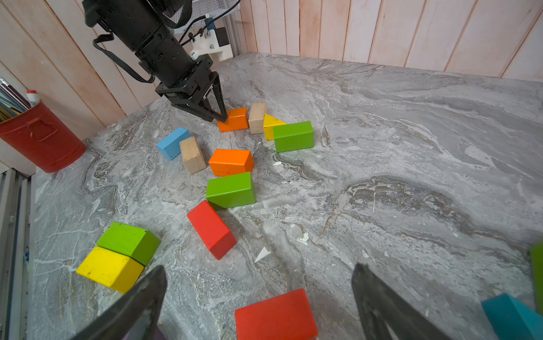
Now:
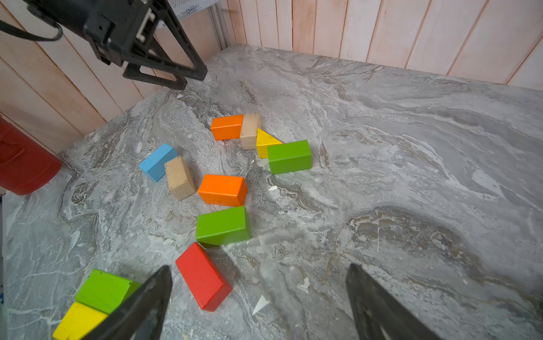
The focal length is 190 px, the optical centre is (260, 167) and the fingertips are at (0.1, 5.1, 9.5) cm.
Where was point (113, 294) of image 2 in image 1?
[130, 239]
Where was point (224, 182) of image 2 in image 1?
[233, 154]
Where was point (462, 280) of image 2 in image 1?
[453, 234]
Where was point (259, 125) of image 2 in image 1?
[266, 111]
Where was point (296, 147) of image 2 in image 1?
[300, 126]
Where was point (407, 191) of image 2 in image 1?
[403, 164]
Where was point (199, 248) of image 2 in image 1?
[208, 205]
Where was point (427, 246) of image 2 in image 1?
[420, 207]
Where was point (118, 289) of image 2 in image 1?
[135, 236]
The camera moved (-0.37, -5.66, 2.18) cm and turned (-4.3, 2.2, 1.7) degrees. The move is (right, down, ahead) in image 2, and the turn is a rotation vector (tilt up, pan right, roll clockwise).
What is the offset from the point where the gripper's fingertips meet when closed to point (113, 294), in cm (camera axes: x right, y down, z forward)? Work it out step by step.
Match in image 1: (130, 239)
Lens distortion: small
Without the rotation = (130, 239) rotated by (4.3, -2.2, -1.7) degrees = (125, 229)
Disparity in y = 229 - 294 = -65 px
Pixels from centre = 229 - 167 = 62 px
Depth = (focal length * move down - pixels from centre * move ahead) / disparity = (190 * (-5.66) - 62 * 2.18) / (-65) = (-1075.4 - 135.16) / (-65) = -1210.56 / (-65) = 18.6 cm
Right of the camera ~ -14.4 cm
Down from the camera ~ 11.7 cm
From the fingertips = (right, down, depth) - fingertips = (-14.4, 11.7, 18.6) - (0.1, 5.1, 9.5) = (-14.5, 6.6, 9.1) cm
Between the fingers? no
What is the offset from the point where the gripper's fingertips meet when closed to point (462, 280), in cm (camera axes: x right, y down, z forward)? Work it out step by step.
Match in image 1: (453, 234)
Lens distortion: small
Without the rotation = (453, 234) rotated by (4.3, -2.2, -1.7) degrees = (436, 211)
Disparity in y = 211 - 280 = -69 px
Pixels from centre = 211 - 167 = 44 px
Depth = (focal length * move down - pixels from centre * move ahead) / disparity = (190 * (-5.66) - 44 * 2.18) / (-69) = (-1075.4 - 95.92) / (-69) = -1171.32 / (-69) = 17.0 cm
Right of the camera ~ 18.2 cm
Down from the camera ~ 9.4 cm
From the fingertips = (right, down, depth) - fingertips = (18.2, 9.4, 17.0) - (0.1, 5.1, 9.5) = (18.1, 4.3, 7.5) cm
Between the fingers? no
